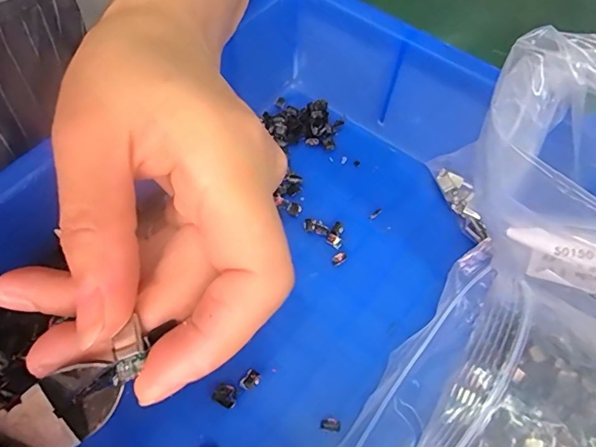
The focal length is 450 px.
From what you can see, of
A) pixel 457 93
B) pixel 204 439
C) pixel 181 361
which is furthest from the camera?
pixel 457 93

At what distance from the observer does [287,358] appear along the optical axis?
224 millimetres

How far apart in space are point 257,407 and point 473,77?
0.20 m

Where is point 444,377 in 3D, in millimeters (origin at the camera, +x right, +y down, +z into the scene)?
(70, 74, 215)

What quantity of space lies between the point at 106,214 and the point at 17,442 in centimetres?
6.3

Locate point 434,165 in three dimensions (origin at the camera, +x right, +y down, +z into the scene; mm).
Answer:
(86, -37, 283)

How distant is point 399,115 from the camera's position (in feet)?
0.93

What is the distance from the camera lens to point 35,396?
11.3 cm

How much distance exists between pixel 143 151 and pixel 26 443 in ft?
0.27

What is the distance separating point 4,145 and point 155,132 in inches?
5.93

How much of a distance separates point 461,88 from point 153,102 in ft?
0.59

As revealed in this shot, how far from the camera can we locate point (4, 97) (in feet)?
0.69

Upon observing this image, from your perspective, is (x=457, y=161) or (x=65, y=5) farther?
(x=457, y=161)

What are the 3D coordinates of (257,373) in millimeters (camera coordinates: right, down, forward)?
(-20, 72, 216)

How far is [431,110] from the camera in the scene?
0.27 metres

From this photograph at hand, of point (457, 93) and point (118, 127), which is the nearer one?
point (118, 127)

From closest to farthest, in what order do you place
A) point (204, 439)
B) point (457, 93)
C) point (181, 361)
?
point (181, 361)
point (204, 439)
point (457, 93)

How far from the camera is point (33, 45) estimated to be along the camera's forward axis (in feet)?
0.69

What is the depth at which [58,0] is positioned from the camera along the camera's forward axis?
0.21m

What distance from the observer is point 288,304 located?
0.24 metres

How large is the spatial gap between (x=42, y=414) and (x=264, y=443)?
116 millimetres

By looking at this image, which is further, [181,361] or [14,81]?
[14,81]

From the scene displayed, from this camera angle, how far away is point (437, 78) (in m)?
0.25
